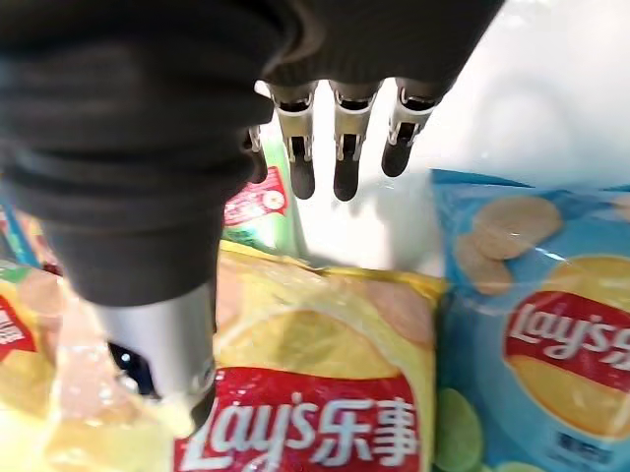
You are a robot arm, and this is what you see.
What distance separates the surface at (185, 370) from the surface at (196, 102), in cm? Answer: 5.7 cm
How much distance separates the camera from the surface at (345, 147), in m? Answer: 0.144 m
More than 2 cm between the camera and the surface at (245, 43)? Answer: yes
